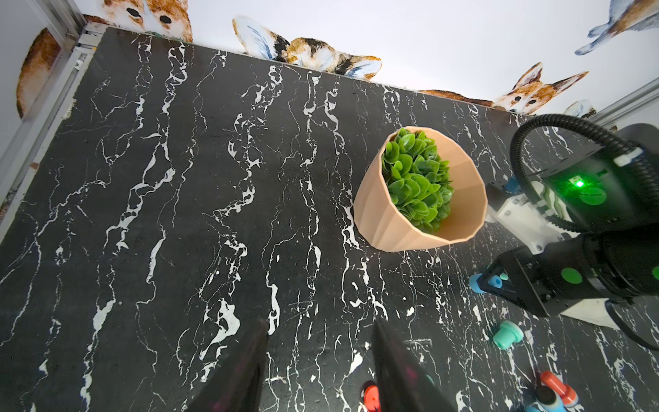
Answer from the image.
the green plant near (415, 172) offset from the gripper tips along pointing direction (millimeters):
166
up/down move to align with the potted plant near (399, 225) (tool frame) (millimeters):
down: 38
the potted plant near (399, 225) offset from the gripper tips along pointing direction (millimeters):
136
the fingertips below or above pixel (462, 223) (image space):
below
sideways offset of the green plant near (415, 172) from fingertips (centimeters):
right: 9.8
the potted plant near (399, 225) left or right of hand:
right
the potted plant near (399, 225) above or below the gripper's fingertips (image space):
above
